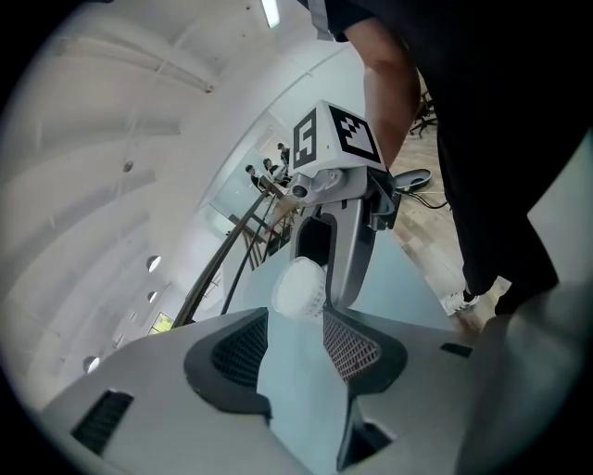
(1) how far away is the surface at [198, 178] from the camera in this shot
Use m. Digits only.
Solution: 2.98
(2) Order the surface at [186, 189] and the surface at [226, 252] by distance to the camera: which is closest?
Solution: surface at [226, 252]
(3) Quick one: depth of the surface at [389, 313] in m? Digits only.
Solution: 0.24
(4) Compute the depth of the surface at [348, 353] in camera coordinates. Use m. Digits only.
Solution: 0.07
